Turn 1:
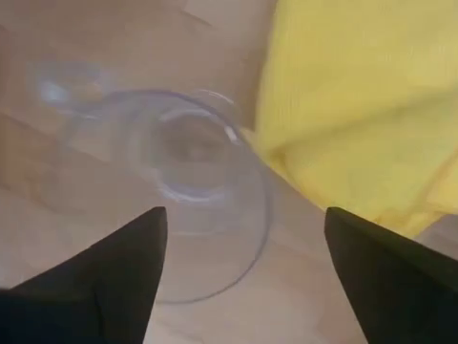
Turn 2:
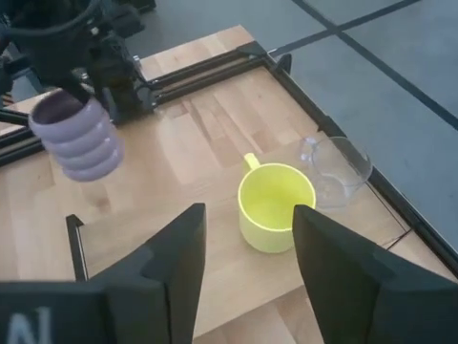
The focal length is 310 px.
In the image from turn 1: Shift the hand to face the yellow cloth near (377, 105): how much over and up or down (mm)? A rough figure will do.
right: 65 mm and up: 33 mm

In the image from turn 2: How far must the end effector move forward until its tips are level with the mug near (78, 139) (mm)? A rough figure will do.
278 mm

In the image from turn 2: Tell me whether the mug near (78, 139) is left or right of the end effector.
left

